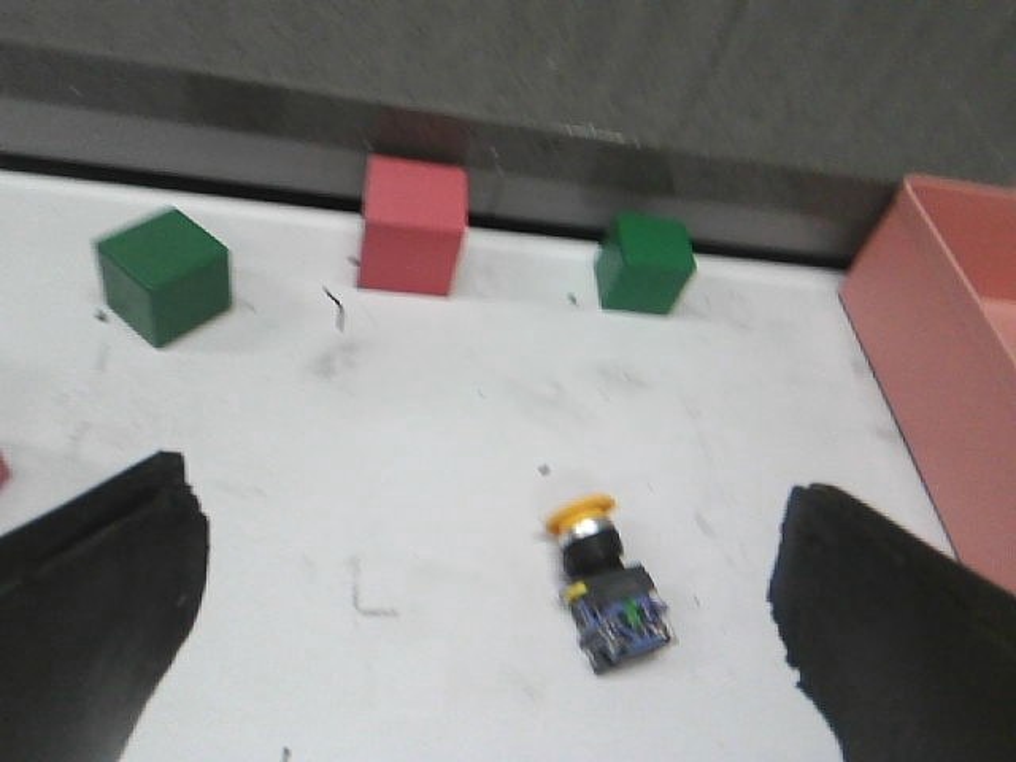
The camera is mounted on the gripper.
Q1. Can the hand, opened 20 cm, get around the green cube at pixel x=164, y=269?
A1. Yes

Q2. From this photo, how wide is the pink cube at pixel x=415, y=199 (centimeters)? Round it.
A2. About 6 cm

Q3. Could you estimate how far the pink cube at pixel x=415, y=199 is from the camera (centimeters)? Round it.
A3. About 46 cm

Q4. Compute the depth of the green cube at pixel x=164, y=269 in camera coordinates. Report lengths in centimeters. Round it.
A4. About 40 cm

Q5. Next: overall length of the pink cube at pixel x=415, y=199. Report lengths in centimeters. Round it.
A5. About 8 cm

